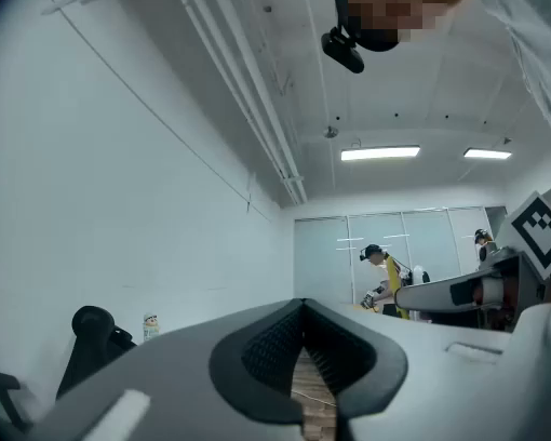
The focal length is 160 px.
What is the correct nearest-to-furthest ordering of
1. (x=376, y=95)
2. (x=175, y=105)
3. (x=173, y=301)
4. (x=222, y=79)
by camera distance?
(x=173, y=301) → (x=175, y=105) → (x=222, y=79) → (x=376, y=95)

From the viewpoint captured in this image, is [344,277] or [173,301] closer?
[173,301]

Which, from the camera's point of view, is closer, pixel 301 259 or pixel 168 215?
pixel 168 215

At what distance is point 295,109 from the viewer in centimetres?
240.4

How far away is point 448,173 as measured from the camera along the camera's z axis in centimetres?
256.5

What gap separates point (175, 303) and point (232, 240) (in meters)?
0.862

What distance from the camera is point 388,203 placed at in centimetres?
292.9

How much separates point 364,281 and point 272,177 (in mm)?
2582

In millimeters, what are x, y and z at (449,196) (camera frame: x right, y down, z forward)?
(3835, -554, 2393)

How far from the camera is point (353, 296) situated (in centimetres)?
249.1

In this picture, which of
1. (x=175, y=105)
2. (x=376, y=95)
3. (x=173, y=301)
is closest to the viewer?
(x=173, y=301)

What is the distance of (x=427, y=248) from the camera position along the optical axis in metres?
2.268

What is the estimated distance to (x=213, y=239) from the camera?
1481 millimetres

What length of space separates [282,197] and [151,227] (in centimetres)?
287.1

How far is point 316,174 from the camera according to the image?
361.2 cm

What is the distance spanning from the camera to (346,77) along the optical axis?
174.1 cm

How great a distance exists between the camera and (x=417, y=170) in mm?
2906

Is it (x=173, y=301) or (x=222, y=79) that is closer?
(x=173, y=301)

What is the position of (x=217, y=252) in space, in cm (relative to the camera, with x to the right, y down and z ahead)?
(-54.6, 29.7, 151.3)

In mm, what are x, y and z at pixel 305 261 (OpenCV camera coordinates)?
(573, 804, 3117)

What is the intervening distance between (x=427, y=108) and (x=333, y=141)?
1832 mm

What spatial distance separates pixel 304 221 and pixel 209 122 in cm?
260.4

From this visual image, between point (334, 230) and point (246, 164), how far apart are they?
82.59 inches
